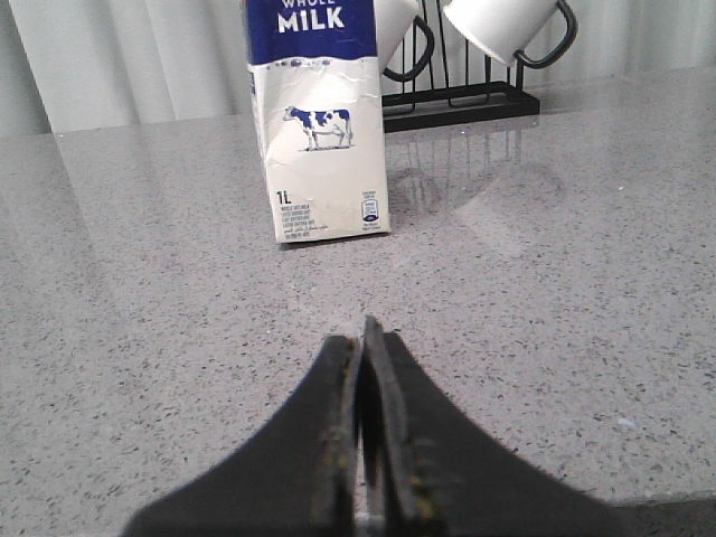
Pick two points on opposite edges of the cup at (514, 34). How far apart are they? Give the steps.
Real span ≈ 10.5 cm
Edges: (462, 34), (575, 34)
Apparent span = 575 - 462 = 113 px
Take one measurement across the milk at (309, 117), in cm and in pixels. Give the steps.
Real span ≈ 7.3 cm
Edges: (255, 122), (381, 112)
Apparent span = sqrt((381 - 255)^2 + (122 - 112)^2) = 126 px
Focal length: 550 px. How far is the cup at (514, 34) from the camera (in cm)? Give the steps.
Distance from the camera = focal length * real span / apparent span = 550 * 10.5 / 113 = 51.1 cm
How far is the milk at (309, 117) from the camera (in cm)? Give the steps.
Distance from the camera = focal length * real span / apparent span = 550 * 7.3 / 126 = 31.9 cm
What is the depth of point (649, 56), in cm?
72.4
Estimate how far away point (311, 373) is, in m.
0.094
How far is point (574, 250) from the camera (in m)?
0.314
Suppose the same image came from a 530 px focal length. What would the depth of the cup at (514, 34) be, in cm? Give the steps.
Distance from the camera = focal length * real span / apparent span = 530 * 10.5 / 113 = 49.2 cm
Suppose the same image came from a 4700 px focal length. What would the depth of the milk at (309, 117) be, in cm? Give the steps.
Distance from the camera = focal length * real span / apparent span = 4700 * 7.3 / 126 = 272.3 cm
